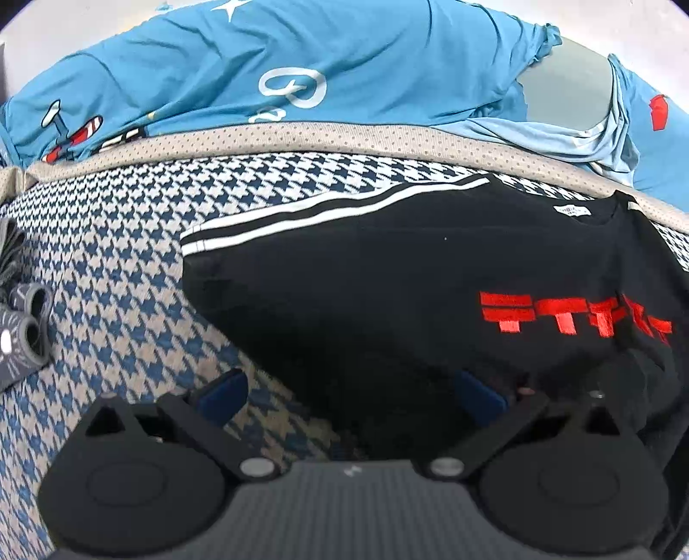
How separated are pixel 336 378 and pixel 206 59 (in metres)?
0.339

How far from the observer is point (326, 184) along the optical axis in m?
0.259

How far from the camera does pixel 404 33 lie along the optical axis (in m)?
0.232

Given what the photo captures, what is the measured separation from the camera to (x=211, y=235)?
8.51 inches

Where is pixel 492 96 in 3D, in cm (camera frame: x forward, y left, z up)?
(25.3, -14.1, 20.1)

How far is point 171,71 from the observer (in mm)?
251

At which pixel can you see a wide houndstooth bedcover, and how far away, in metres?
(129, 267), 0.212 metres

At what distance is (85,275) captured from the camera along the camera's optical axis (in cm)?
20.5

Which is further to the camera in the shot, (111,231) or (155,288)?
(111,231)

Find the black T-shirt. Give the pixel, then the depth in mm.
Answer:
[366,293], 192 mm

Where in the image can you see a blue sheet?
[366,56]

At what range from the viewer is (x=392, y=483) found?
55 mm

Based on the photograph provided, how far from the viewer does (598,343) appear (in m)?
0.174

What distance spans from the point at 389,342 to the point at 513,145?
0.254 m

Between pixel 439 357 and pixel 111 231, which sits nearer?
pixel 439 357

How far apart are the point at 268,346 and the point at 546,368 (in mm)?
166

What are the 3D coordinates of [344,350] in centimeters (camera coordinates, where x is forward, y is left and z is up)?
(17.4, 0.4, -2.9)

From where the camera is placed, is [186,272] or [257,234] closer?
[186,272]

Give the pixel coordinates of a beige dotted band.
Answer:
[345,138]

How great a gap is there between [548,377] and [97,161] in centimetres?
50.9

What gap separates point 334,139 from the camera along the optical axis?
0.933 ft

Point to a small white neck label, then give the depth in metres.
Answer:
(573,210), 0.244 metres
